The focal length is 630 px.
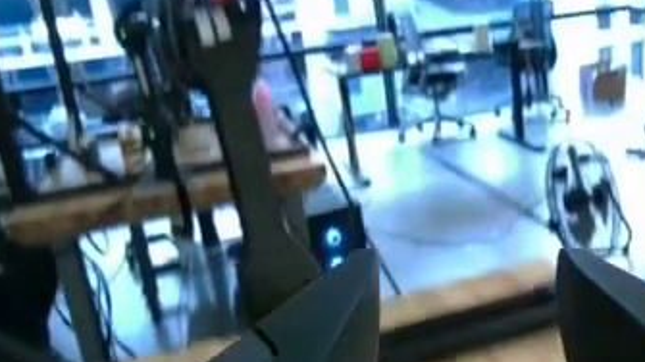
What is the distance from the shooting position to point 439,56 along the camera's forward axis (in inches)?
188.52

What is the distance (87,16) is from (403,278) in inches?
124.07

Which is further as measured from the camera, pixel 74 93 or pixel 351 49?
pixel 351 49

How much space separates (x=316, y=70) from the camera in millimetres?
4726

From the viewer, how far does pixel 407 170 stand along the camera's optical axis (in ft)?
15.125

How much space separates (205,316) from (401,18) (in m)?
3.063

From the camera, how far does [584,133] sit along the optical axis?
4.738 m

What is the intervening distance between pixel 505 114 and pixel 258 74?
16.132 feet

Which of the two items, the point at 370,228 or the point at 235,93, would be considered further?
the point at 370,228

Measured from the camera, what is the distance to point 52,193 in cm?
177.1

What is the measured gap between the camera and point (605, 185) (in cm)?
263.2

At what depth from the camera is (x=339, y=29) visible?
4855 mm

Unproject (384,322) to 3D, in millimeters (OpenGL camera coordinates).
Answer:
(79, -176, -785)

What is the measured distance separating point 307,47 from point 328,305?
489.6 centimetres

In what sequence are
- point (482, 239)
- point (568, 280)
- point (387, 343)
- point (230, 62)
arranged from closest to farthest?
point (568, 280)
point (230, 62)
point (387, 343)
point (482, 239)

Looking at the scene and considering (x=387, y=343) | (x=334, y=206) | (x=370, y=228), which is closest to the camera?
(x=387, y=343)

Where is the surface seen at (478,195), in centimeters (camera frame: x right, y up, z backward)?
(97.2, -8.8, -381.3)

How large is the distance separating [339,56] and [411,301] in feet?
12.425

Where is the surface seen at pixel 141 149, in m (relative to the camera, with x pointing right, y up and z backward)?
(-0.547, 0.100, -2.053)

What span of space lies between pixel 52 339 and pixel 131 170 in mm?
593

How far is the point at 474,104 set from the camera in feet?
17.087

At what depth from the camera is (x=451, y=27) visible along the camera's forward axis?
4.896 metres
